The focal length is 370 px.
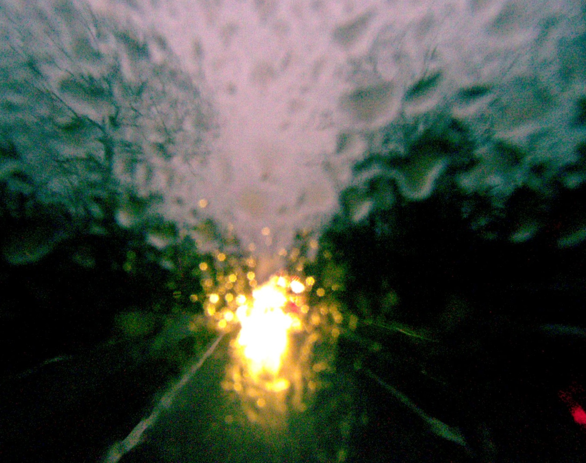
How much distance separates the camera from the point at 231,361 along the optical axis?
8521 millimetres

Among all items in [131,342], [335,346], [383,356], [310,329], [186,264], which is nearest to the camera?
[383,356]

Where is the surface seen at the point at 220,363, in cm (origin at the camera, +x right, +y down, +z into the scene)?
(-170, 308, 828)

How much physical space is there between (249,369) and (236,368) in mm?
287

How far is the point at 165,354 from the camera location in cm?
994

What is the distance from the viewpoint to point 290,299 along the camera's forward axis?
50.6 metres

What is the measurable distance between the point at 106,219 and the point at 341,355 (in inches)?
1220

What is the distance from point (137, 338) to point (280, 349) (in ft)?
23.3

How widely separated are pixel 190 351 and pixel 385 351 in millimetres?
5551

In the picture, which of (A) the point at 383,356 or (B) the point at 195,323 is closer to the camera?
(A) the point at 383,356

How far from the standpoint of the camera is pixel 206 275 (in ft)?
199

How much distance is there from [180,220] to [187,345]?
36493 mm

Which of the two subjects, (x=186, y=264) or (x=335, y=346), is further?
(x=186, y=264)

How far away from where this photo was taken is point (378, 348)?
1011 cm

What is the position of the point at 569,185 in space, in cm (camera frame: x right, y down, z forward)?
(1344, -210, 1981)

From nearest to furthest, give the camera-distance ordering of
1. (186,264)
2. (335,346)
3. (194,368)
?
(194,368)
(335,346)
(186,264)

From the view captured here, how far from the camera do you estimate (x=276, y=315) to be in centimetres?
2420

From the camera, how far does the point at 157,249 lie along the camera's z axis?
47.8 metres

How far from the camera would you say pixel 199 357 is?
903 centimetres

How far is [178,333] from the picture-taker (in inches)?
591

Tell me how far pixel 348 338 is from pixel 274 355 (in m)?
4.44

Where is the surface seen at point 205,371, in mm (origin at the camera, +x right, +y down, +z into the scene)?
(-1810, 2891, 7249)

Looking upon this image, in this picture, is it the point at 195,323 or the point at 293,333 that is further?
the point at 195,323
